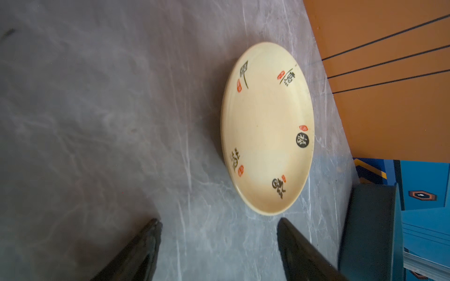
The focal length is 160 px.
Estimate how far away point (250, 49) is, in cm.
12.7
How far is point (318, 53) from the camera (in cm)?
26.3
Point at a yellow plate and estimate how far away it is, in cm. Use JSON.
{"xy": [266, 126], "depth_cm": 16.8}
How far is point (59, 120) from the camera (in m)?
0.07
